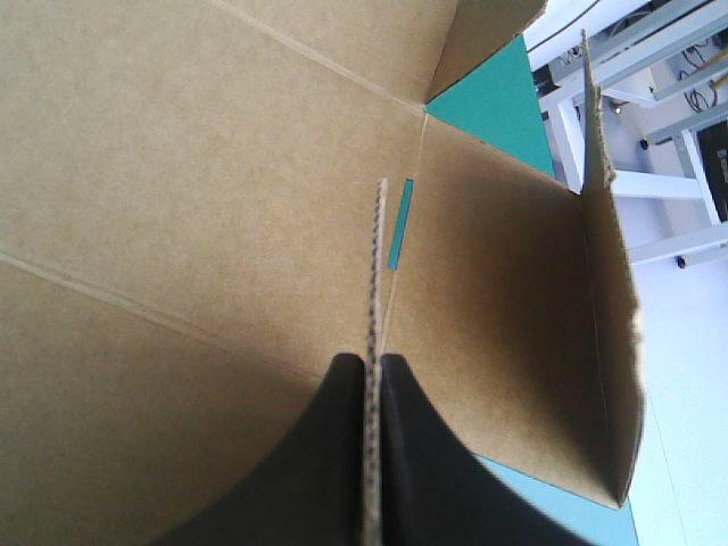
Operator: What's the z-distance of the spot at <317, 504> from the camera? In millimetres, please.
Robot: 67
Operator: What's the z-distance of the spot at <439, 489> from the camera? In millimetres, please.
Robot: 71
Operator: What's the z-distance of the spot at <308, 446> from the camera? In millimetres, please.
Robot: 82
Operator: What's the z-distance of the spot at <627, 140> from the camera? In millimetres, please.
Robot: 1851
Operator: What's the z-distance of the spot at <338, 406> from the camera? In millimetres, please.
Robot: 94
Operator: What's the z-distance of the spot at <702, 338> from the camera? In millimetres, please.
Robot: 1782
